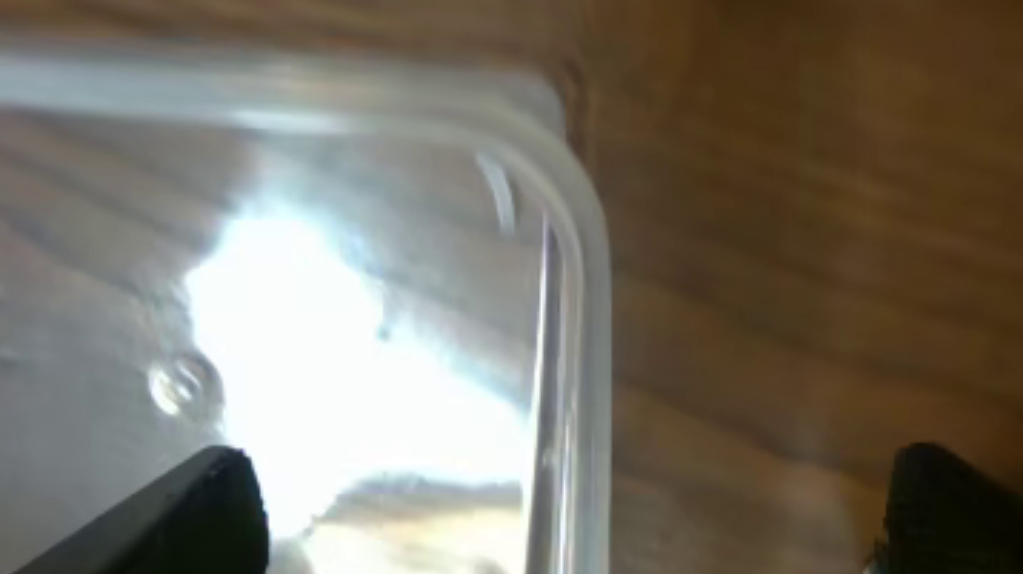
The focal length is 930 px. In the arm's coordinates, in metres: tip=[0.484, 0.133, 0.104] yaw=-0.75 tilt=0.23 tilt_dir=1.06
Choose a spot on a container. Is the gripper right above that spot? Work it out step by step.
Container: pixel (41, 267)
Where the gripper would land: (587, 239)
Gap right in the image ≈ -0.127 m
Gap up in the image ≈ -0.010 m
Image right, in the arm's axes = (cos(yaw), sin(yaw)) = (cos(-0.75), sin(-0.75)) = (0.732, -0.682)
Image up, in the arm's axes = (-sin(yaw), cos(yaw)) = (0.682, 0.732)
Move = gap right × image right + gap up × image up = -0.127 × (0.732, -0.682) + (-0.010) × (0.682, 0.732) = (-0.100, 0.079) m
Target = tip + move = (0.484, 0.133) + (-0.100, 0.079) = (0.384, 0.212) m
Distance to move = √((-0.100)² + 0.079²) = 0.127 m
Lined up (within 0.02 m)? 0.127 ≥ 0.02, so no
